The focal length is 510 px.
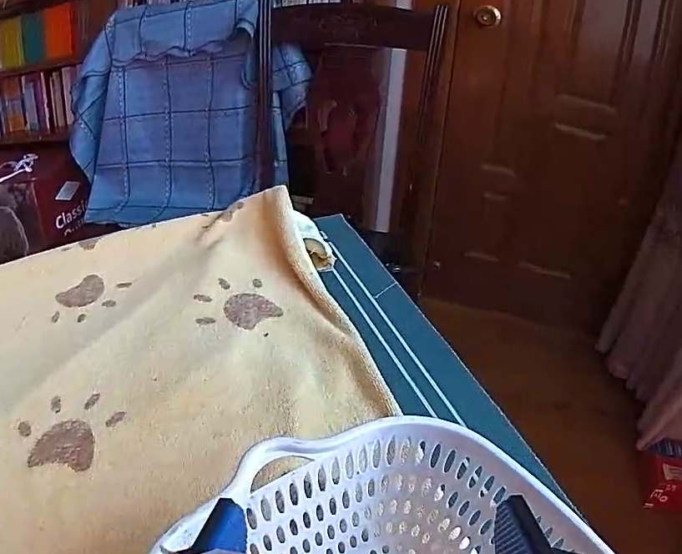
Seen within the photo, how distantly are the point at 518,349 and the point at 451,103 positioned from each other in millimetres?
749

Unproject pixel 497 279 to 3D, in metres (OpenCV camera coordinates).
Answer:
(0.493, -0.003, 1.586)

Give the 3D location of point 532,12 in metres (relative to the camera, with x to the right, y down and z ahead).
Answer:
(0.493, -0.744, 1.198)

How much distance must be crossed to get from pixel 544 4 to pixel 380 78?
1.801 feet

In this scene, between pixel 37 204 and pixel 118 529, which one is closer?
pixel 118 529

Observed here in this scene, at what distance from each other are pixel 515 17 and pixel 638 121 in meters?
0.446

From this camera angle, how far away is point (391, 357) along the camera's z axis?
366 millimetres

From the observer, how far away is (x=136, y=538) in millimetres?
223

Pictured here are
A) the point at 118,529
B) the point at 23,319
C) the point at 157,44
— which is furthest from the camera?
the point at 157,44

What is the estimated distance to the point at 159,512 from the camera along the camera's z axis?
0.237 metres

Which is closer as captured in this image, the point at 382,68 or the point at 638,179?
the point at 382,68

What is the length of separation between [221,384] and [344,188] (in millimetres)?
945

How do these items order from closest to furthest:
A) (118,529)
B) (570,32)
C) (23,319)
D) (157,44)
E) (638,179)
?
(118,529) < (23,319) < (157,44) < (570,32) < (638,179)

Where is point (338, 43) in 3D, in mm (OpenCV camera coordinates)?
(-11, -511, 1040)

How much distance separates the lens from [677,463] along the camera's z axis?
0.998m

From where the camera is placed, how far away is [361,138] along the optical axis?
1149 millimetres

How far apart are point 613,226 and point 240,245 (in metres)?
1.320

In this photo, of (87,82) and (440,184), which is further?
(440,184)

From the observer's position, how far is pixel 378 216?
156.2 centimetres

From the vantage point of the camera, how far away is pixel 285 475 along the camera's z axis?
189 mm

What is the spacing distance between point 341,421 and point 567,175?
132.4 cm

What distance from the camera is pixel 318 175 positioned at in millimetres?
1205

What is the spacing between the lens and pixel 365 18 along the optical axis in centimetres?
100.0
